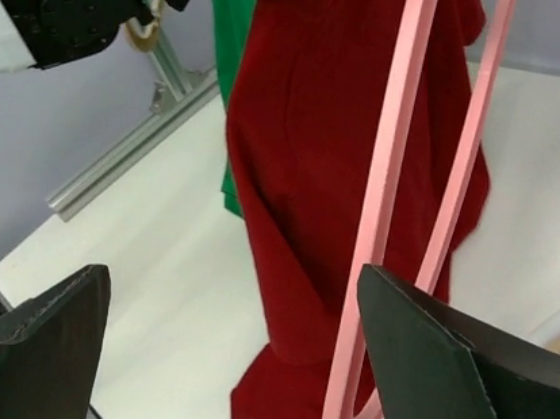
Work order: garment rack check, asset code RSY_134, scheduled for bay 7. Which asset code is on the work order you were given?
RSY_134
How far does the surface at (460, 270) lie from the point of view of this shot? [cm] Answer in JSON.
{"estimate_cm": 57.5}
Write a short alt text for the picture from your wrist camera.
Dark red and green fabric hanging above a pale surface, with pink strips in front and two dark gripper fingers at the edges.
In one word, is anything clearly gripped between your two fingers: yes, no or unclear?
Unclear
Let me know the depth of the red t-shirt at (341, 112). [cm] Answer in JSON.
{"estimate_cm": 40.2}
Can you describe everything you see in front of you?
Dark red cloth hangs in the middle of the view, with some green cloth behind it and two long pink strips running in front. Below is a pale, off-white surface, with a metal frame and a grey backdrop behind it. Part of a black device is at the top left, and two dark gripper fingers reach in from the lower edges.
